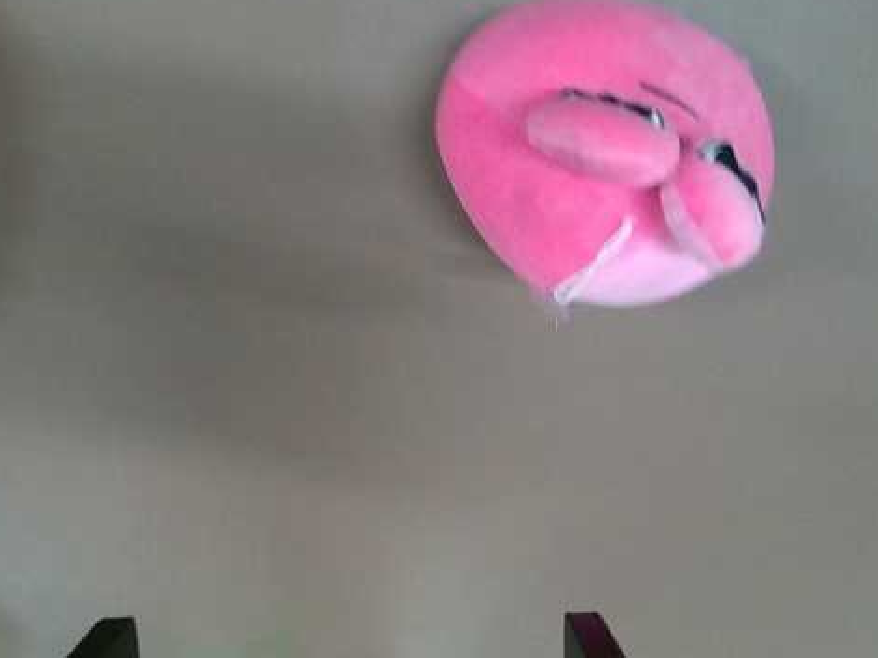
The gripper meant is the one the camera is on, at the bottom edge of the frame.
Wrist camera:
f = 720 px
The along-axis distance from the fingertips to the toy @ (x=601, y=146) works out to 14 centimetres.
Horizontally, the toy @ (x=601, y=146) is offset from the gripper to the right.
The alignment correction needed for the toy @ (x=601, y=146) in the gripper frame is 9 centimetres right and 13 centimetres up.
